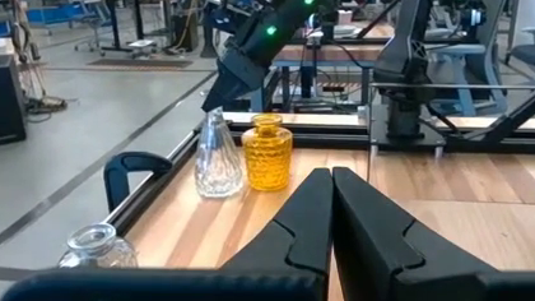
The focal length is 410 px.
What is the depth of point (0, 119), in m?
3.090
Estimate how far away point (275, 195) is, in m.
0.582
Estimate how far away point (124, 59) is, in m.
5.805
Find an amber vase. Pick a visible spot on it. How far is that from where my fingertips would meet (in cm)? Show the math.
Where the fingertips would meet: at (335, 188), depth ≈ 11.0 cm
Amber vase: at (266, 139), depth ≈ 58.9 cm
Ahead = object depth - fingertip depth = 58.9 - 11.0 = 47.9 cm
Right of the fingertips ≈ -5.3 cm
Down from the fingertips ≈ 1.5 cm
Straight-line distance = sqrt(ahead^2 + right^2 + down^2) = sqrt(47.9^2 + (-5.3)^2 + 1.5^2) = 48.2 cm
